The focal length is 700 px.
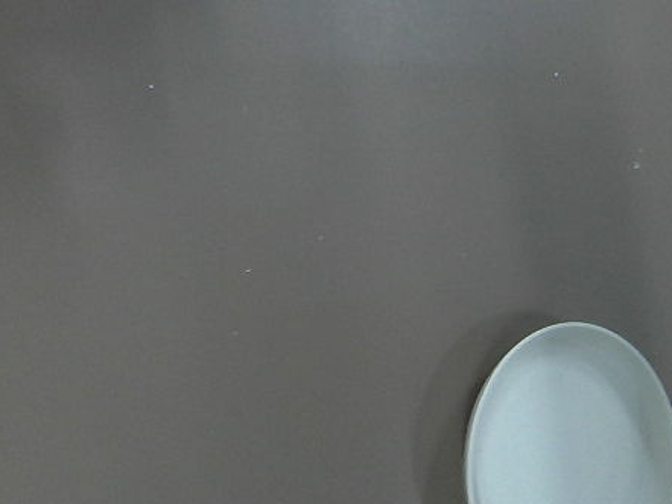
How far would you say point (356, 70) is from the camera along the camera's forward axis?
0.50m

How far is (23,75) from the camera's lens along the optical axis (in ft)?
1.35

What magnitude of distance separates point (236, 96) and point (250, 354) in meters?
0.17

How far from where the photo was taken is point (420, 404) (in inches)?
18.72

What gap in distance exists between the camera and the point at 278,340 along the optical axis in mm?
445

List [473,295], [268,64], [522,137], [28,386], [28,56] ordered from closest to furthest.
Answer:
1. [28,386]
2. [28,56]
3. [268,64]
4. [473,295]
5. [522,137]

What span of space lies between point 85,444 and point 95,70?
219mm

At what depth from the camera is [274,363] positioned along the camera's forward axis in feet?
1.45

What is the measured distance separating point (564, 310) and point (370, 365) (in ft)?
0.56

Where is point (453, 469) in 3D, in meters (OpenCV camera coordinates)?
(0.080, 0.148, 0.478)

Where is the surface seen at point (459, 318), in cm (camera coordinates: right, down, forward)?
(8.8, 4.7, 49.9)

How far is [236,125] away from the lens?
18.01 inches

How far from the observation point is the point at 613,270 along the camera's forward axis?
22.11 inches

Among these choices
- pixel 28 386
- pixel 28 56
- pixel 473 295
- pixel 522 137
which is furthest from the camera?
pixel 522 137

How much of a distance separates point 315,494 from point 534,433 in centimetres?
17.2

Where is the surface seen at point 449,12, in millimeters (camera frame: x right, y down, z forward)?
(87, -184, 538)

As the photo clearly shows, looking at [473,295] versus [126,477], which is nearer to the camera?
[126,477]

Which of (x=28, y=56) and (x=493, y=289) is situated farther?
(x=493, y=289)

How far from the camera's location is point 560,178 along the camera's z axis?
0.56 m

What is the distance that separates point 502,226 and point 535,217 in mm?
33

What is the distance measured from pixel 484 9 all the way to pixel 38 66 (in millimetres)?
331

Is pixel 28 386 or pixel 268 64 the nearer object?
pixel 28 386

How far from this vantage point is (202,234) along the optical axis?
1.435 ft
